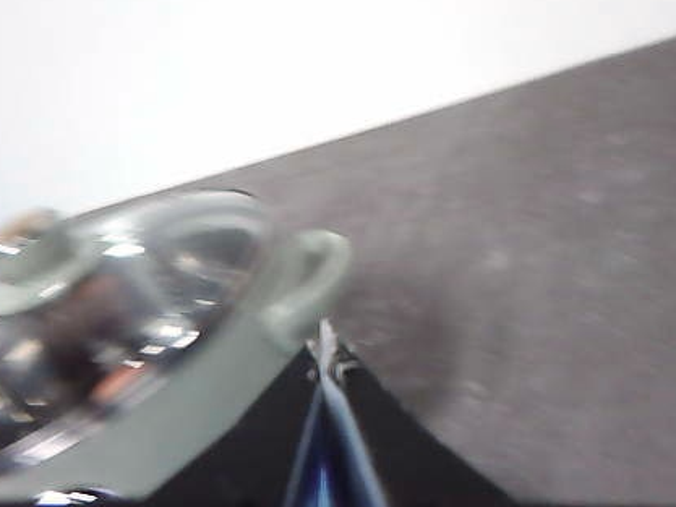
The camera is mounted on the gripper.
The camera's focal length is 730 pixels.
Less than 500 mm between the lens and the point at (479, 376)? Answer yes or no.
yes

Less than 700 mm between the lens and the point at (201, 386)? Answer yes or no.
yes

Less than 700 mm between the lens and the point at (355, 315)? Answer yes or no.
yes

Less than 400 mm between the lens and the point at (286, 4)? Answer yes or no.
no

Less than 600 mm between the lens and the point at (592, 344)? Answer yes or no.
yes

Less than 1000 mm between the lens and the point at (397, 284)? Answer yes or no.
yes

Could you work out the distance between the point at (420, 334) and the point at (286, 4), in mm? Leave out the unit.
464

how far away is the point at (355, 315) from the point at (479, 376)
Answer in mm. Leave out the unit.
136

